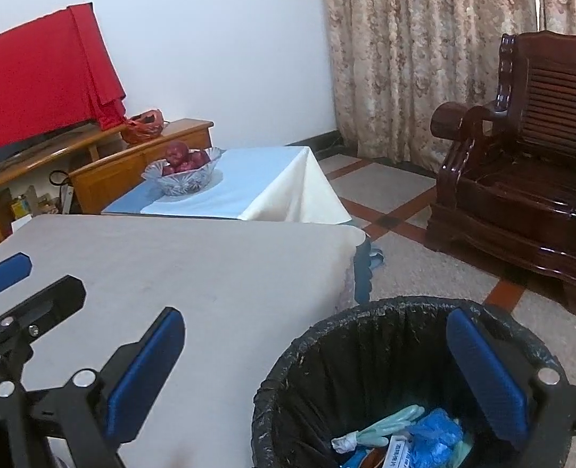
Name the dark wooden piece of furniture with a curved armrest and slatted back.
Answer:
A wooden armchair or bench
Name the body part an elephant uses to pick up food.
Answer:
An elephant picks up food with its trunk.
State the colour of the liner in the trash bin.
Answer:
Black
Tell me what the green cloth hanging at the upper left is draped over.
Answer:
That hanging cloth is red, not green.
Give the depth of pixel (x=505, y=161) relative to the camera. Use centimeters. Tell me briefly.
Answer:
The range from the camera to pixel (x=505, y=161) is 124 cm.
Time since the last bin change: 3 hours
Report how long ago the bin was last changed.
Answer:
The bin was last changed 3 hours ago.
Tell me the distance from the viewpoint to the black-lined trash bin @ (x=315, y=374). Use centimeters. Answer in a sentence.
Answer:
From where the picture was taken, the black-lined trash bin @ (x=315, y=374) is about 38 cm away.
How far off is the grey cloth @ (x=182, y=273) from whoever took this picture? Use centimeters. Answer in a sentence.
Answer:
From the look of it, the grey cloth @ (x=182, y=273) is 60 cm from the camera.
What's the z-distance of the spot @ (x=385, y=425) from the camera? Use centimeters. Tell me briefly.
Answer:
The spot @ (x=385, y=425) lies at roughly 43 cm from the camera.
